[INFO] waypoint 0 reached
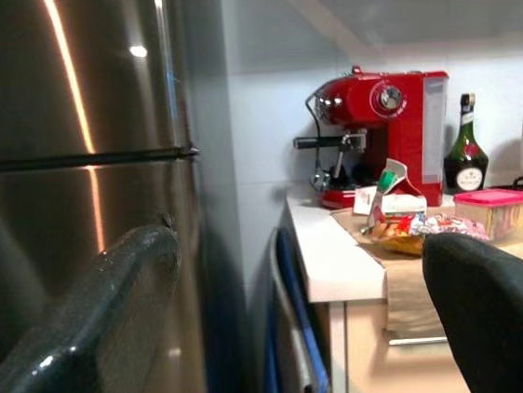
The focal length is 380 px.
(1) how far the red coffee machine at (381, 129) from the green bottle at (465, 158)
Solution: Just about 0.230 meters.
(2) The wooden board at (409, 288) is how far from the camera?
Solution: It's about 0.422 meters away.
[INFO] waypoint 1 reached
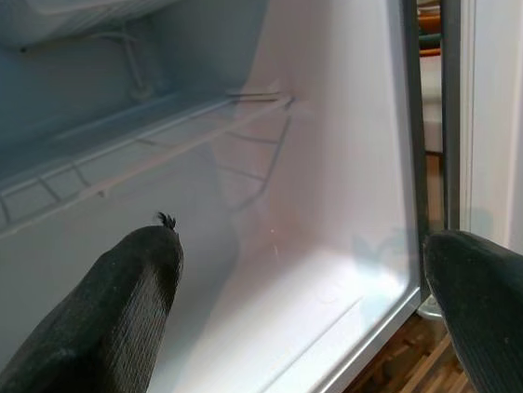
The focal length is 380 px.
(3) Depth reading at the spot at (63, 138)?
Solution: It's about 0.434 meters away.
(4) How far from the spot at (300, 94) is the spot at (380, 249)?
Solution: Roughly 0.162 meters.
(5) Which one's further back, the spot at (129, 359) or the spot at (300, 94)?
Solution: The spot at (300, 94) is the farther one.
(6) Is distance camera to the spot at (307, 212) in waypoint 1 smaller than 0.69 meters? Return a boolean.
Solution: true
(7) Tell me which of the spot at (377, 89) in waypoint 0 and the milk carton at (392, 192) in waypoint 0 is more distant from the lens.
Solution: The spot at (377, 89) in waypoint 0 is farther.
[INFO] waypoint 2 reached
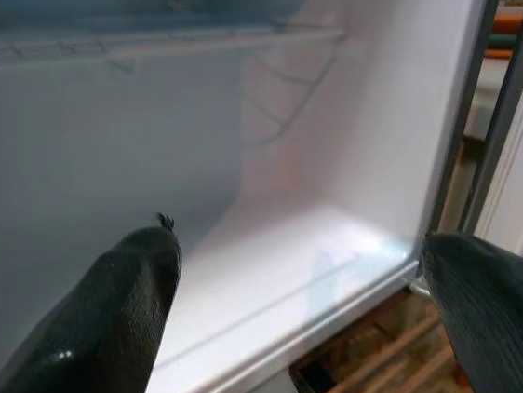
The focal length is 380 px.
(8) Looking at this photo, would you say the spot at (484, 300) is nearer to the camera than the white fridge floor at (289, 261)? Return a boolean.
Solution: true
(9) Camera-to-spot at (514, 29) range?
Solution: Around 0.227 meters.
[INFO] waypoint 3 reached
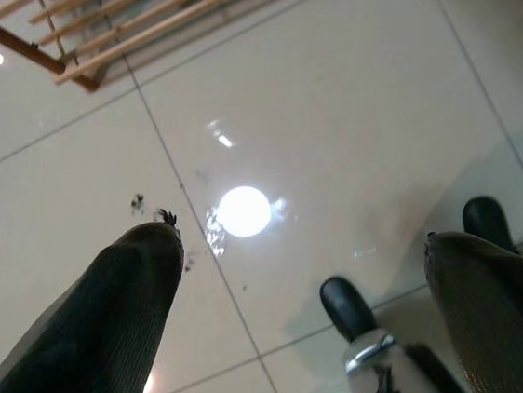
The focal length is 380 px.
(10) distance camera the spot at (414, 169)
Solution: 0.670 meters or so.
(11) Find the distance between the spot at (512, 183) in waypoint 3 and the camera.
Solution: I'd say 0.649 meters.
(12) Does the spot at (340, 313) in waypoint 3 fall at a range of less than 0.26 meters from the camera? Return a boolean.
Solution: false
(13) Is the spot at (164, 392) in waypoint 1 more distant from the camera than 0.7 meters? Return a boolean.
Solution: false
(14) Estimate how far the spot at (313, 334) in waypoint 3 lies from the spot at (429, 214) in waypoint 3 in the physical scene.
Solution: I'd say 0.302 meters.
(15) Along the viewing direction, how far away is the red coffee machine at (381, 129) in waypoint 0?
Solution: Roughly 0.772 meters from the viewpoint.
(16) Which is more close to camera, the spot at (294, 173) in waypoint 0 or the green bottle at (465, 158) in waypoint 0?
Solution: The green bottle at (465, 158) in waypoint 0, it seems.
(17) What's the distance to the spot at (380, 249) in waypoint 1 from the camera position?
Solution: Roughly 0.353 meters from the viewpoint.
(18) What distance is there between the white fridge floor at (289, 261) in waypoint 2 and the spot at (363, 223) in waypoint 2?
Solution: They're about 0.089 meters apart.
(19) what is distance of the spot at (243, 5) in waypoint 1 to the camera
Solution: Looks like 0.339 meters.
